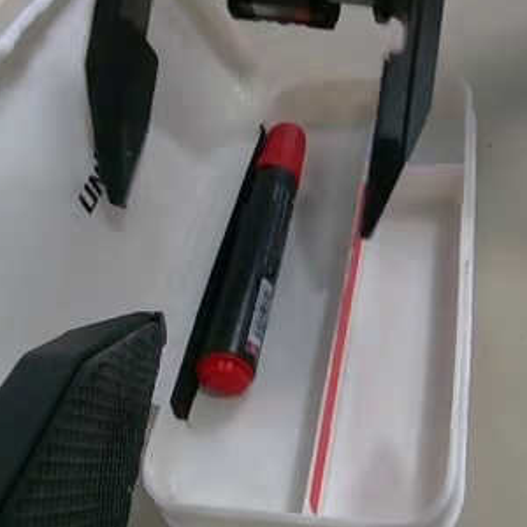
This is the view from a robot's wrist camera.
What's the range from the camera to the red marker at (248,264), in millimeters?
It's 230 mm away.
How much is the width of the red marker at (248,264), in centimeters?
My estimate is 1.6 cm.
